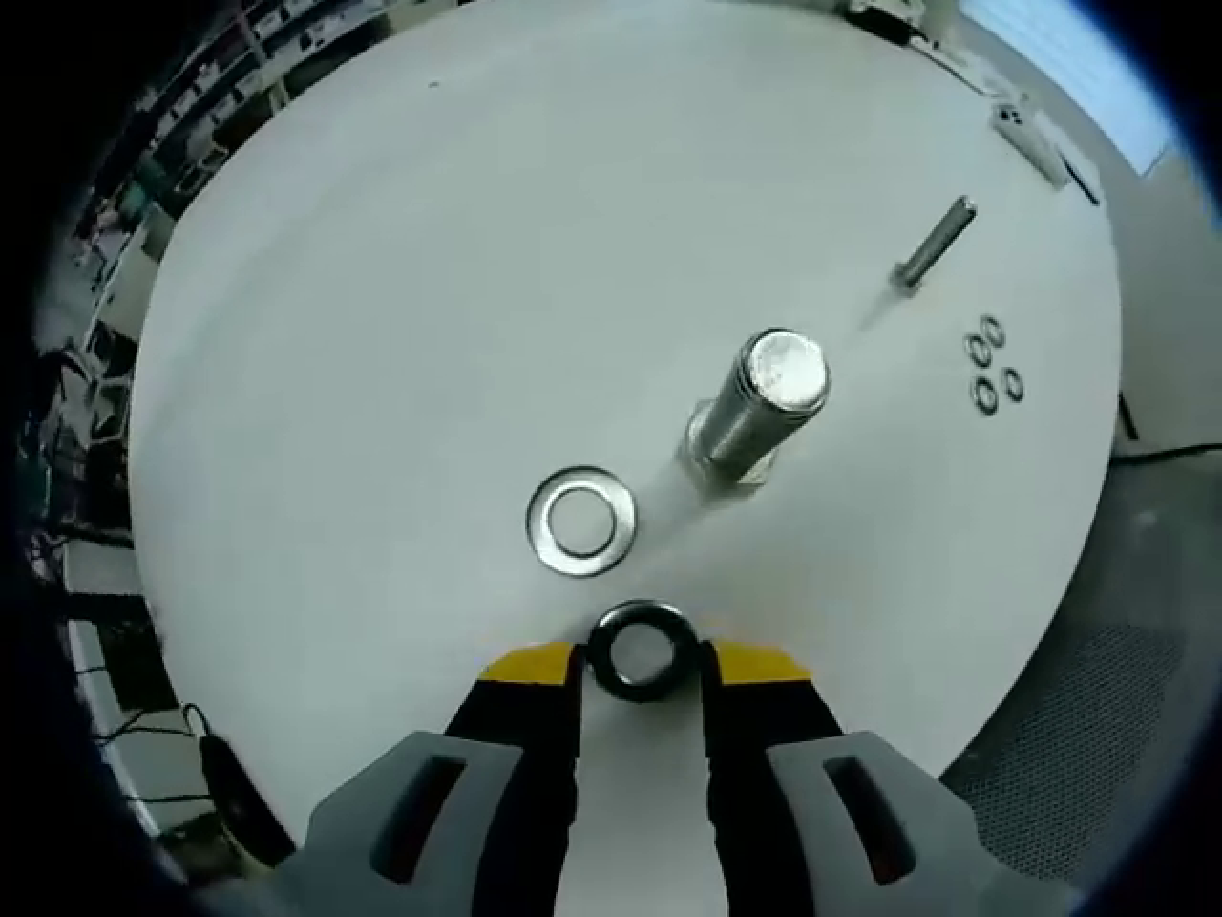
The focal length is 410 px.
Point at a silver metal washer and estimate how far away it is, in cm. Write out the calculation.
Location: (596, 482)
Edge pixels: (581, 467), (581, 575)
Apparent span = 575 - 467 = 108 px
True span ~ 3.6 cm
Distance = focal length * true span / apparent span = 410 * 3.6 / 108 = 13.7 cm
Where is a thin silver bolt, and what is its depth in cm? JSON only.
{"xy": [905, 276], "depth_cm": 14.3}
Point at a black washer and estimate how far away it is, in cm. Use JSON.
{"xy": [652, 612], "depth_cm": 12.6}
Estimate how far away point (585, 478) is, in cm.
13.5
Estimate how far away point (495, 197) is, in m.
0.16
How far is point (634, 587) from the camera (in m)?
0.13
